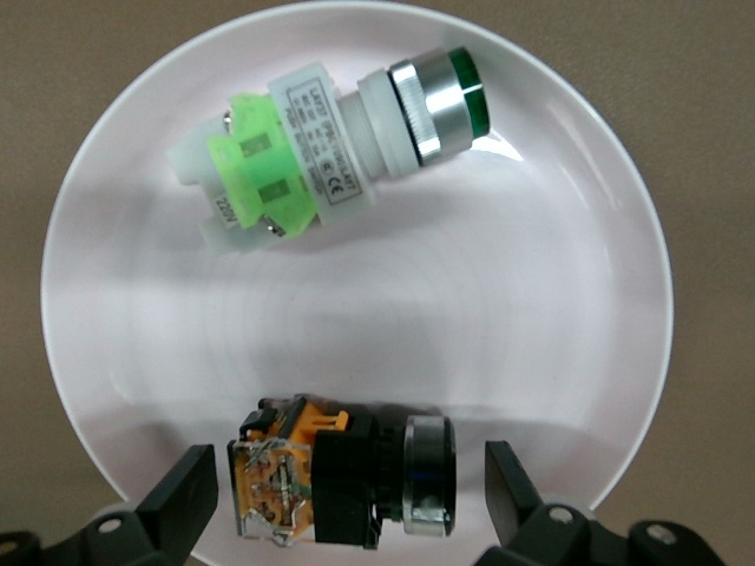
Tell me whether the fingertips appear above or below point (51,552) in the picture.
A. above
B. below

A. above

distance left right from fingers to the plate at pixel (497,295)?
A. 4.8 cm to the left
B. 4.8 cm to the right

B. 4.8 cm to the right

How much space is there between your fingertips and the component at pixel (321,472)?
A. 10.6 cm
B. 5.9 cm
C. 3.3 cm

C. 3.3 cm

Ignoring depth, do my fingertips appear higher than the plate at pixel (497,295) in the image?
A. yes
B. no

B. no

